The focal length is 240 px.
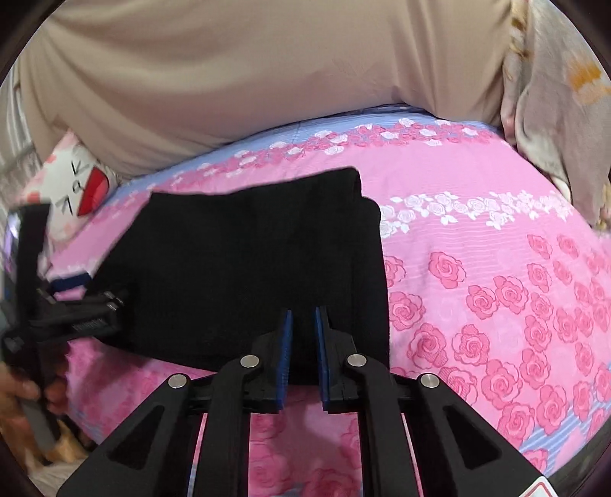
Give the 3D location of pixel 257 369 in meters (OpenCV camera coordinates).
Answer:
(-0.017, 0.039, 0.073)

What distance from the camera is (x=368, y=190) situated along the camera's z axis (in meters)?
0.29

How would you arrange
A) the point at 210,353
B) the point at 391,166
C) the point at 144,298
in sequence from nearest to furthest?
the point at 210,353 → the point at 144,298 → the point at 391,166

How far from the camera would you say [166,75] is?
0.34m

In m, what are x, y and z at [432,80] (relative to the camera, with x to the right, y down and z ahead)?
(0.284, -0.395, 0.362)

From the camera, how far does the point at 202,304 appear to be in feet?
0.54

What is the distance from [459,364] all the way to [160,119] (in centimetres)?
72.3

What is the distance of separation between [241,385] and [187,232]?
19.5cm

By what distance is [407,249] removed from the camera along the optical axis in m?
0.20

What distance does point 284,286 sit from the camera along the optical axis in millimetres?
155

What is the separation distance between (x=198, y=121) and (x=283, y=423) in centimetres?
61.7

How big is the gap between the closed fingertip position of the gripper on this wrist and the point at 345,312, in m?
0.02

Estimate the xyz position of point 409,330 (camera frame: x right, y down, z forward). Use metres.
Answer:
(0.074, 0.054, 0.151)

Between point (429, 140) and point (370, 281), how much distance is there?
39.3cm

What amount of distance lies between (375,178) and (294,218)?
0.17 m

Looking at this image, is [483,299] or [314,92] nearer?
[483,299]

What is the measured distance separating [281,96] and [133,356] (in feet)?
1.74

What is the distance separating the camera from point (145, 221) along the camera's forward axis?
25.3 centimetres

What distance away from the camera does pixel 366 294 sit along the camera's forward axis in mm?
145

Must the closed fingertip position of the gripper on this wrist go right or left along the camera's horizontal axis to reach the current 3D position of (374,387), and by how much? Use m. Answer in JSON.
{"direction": "right", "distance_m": 0.020}

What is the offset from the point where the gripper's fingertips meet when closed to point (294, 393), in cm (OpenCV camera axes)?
(-0.9, 5.5, 0.9)

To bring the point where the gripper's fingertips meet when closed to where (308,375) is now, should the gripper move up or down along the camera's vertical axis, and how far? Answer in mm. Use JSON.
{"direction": "down", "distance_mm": 35}

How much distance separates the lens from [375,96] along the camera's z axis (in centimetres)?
44.5

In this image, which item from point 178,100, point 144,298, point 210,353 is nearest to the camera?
point 210,353

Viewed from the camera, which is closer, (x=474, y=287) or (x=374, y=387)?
(x=374, y=387)

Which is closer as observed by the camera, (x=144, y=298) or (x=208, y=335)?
(x=208, y=335)

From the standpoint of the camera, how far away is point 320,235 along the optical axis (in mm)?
177
